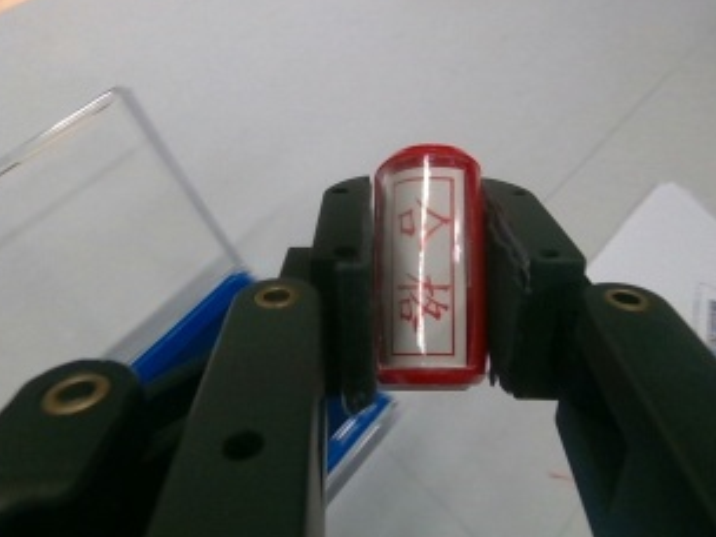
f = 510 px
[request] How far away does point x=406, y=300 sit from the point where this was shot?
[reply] 9.8 cm
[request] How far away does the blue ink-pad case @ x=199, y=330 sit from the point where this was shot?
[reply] 20.4 cm
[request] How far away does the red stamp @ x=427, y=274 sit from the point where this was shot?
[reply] 9.8 cm
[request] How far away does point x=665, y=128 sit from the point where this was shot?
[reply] 27.6 cm
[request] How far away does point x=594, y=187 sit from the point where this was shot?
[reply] 25.7 cm
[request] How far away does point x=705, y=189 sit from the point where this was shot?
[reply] 25.8 cm
